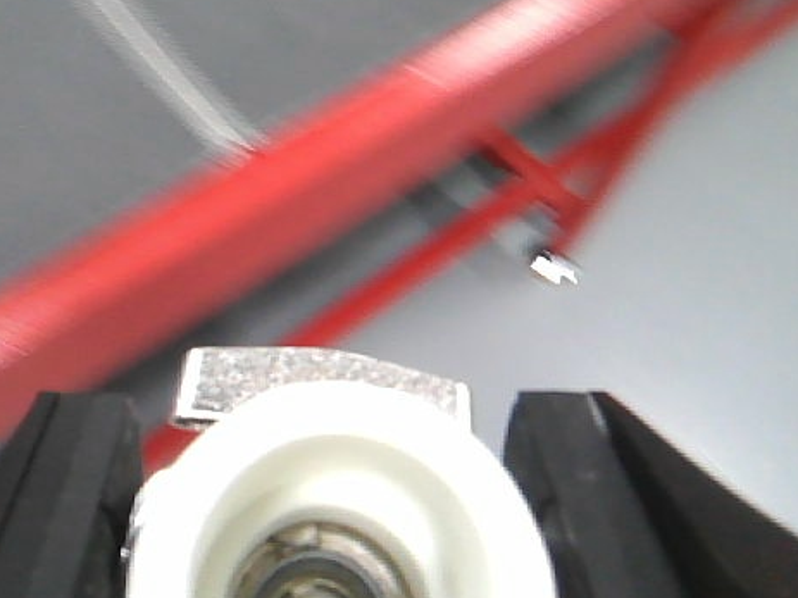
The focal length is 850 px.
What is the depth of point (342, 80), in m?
0.518
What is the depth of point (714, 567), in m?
0.078
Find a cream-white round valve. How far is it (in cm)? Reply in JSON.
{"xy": [335, 526], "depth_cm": 10.3}
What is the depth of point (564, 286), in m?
1.776
